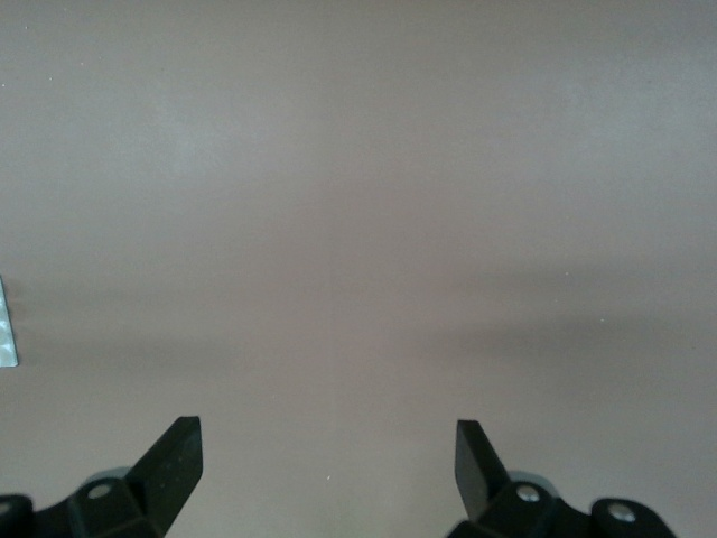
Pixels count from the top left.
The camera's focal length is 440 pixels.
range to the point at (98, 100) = 52.1 cm
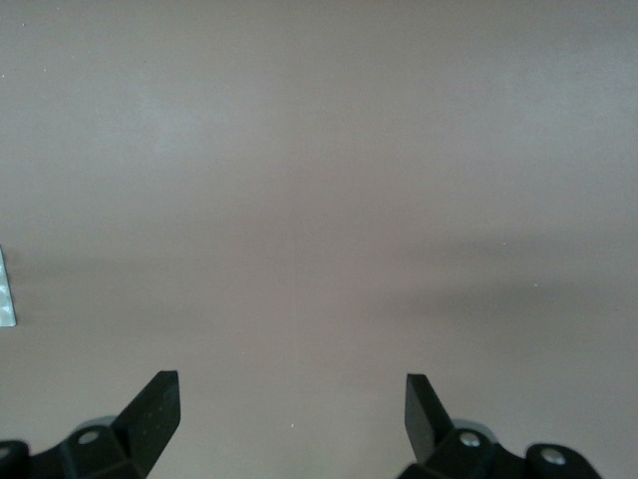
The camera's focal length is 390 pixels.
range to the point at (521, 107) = 50.9 cm
